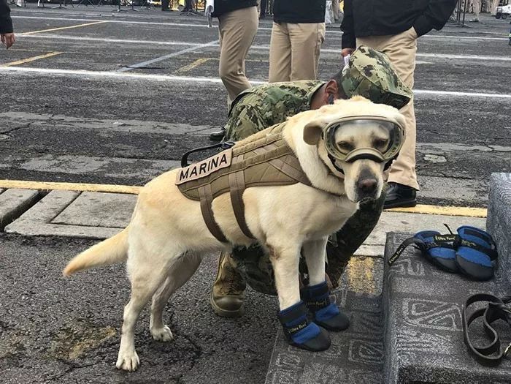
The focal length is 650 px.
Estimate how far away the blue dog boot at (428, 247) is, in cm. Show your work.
Edge pixels: (387, 260), (458, 268)
Actual size ≈ 31.1 cm
Apparent size = √((458 - 387)² + (268 - 260)²) = 71 px
Distance = focal length · actual size / apparent size = 650 · 31.1 / 71 = 284.7 cm
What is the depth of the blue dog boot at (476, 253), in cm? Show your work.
Edge pixels: (476, 227), (476, 280)
Actual size ≈ 22.4 cm
Apparent size = 280 - 227 = 53 px
Distance = focal length · actual size / apparent size = 650 · 22.4 / 53 = 274.7 cm
